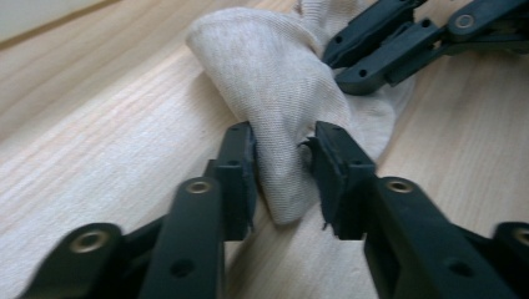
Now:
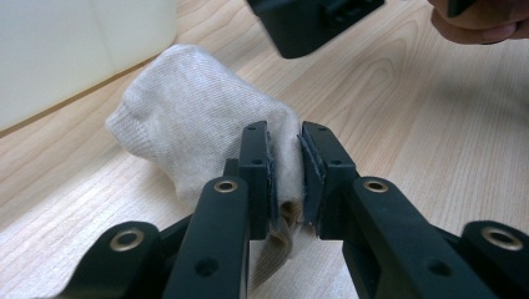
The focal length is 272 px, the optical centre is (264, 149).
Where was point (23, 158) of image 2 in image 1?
[95, 41]
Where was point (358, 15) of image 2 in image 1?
moved
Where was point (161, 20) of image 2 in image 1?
out of view
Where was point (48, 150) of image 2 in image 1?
[117, 35]
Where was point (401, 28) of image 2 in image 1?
out of view
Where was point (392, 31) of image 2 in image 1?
out of view
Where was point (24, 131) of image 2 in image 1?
[91, 17]
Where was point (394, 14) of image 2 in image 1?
out of view
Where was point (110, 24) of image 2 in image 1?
out of view
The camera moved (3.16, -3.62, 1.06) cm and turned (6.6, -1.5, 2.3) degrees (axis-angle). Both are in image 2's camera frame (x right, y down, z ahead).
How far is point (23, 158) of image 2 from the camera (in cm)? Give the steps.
In image 1: (95, 41)
Lens distortion: small
Corrected for the turn = (95, 41) rotated by (-6.6, 1.5, -2.3) degrees = (107, 83)
Parallax in x = 107 − 23 = 84 px
Pixels from centre = 107 − 264 = -157 px
Depth = (focal length × move right − pixels from centre × move ahead) ÷ parallax = (272 × 3.16 − (-157) × 1.06) ÷ 84 = (859.52 − (-166.42)) ÷ 84 = 1025.94 ÷ 84 = 12.2 cm
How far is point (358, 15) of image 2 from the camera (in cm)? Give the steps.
In image 1: it moved, so can't triangulate
Depth by eye ≈ 9.5 cm
